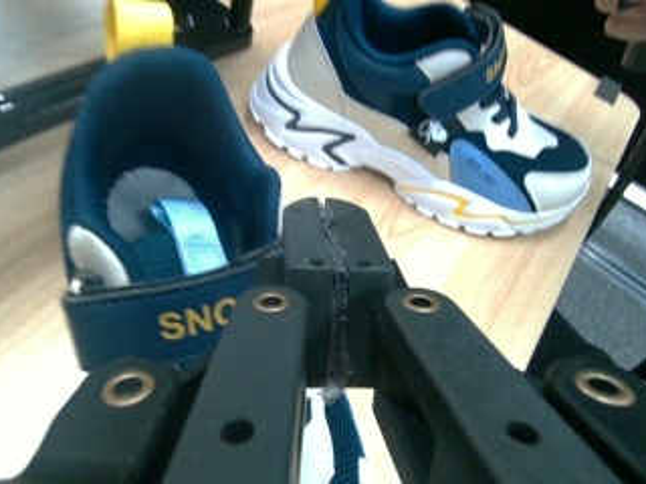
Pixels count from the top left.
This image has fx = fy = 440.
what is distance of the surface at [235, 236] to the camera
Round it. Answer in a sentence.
I'd say 17 cm.
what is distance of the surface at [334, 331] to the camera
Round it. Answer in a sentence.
I'd say 9 cm.
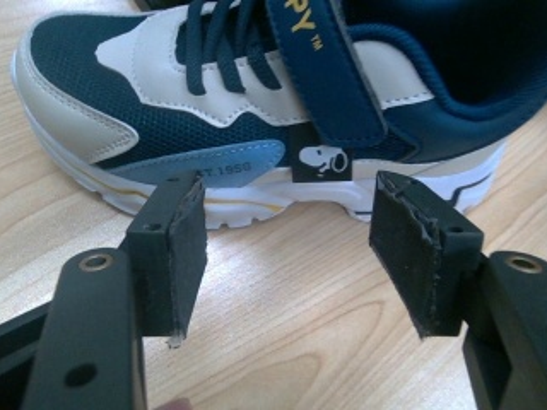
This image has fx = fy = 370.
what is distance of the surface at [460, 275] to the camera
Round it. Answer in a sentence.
I'd say 8 cm.
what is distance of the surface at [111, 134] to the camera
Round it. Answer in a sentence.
I'd say 13 cm.
